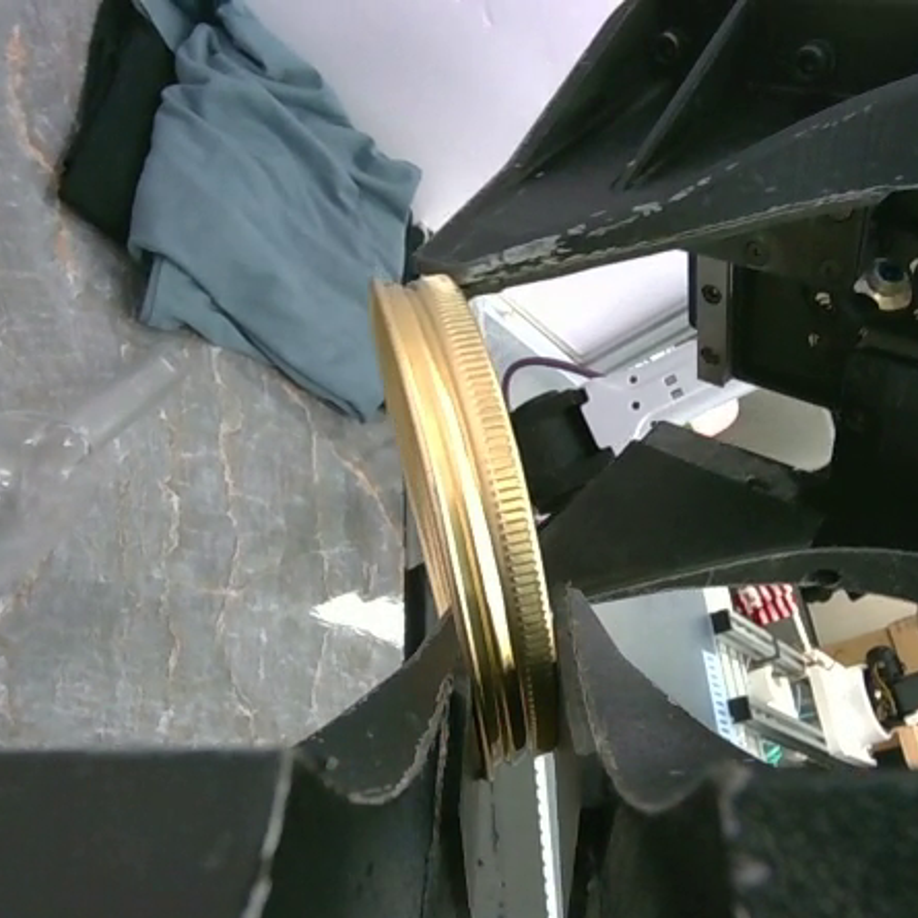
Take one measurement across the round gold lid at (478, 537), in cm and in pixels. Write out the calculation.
True span ~ 6.6 cm
Opposite edges: (415, 284), (531, 748)
Apparent span = sqrt((531 - 415)**2 + (748 - 284)**2) = 478 px
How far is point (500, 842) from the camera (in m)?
0.557
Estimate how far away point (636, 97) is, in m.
0.162
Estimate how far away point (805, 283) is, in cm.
20.5
